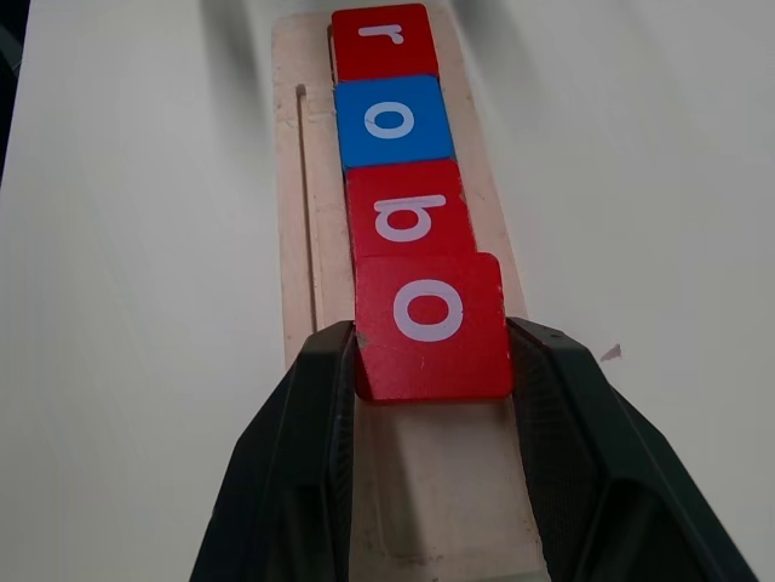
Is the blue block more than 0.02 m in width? yes
